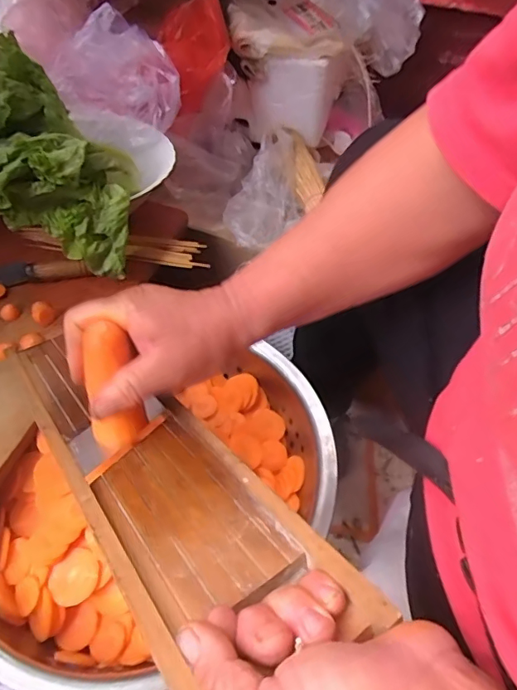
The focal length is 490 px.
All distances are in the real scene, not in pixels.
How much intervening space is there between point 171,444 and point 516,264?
9.57 inches

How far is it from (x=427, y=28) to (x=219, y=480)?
4.102 feet

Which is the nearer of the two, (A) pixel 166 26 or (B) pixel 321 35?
(A) pixel 166 26

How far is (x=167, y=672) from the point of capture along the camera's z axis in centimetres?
21.4

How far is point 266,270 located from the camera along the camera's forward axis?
33.0cm

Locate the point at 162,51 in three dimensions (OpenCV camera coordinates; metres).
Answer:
(-0.138, -0.420, 0.677)

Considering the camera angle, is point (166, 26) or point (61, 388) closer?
point (61, 388)

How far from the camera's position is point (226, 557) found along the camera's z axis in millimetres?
263

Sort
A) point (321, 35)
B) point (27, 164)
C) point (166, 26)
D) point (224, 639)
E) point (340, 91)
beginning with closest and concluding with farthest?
point (224, 639)
point (27, 164)
point (166, 26)
point (321, 35)
point (340, 91)

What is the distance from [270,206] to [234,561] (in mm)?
634

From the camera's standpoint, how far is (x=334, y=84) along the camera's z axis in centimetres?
89.7

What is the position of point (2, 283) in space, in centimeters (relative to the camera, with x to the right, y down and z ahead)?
(-29.9, -7.2, 55.4)

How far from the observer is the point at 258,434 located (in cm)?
51.8

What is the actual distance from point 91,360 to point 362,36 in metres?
0.873

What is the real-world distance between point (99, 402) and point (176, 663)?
15.2 centimetres

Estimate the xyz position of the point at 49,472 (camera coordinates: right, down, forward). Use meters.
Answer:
(-0.186, 0.112, 0.430)

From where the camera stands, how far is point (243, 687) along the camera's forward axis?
0.642 ft

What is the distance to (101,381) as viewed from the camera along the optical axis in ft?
1.006

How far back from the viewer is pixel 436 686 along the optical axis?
187 mm

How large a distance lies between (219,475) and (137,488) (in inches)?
2.10

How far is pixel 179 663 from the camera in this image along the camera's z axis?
0.706ft

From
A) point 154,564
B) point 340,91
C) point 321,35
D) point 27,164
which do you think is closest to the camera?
point 154,564

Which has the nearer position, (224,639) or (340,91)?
(224,639)
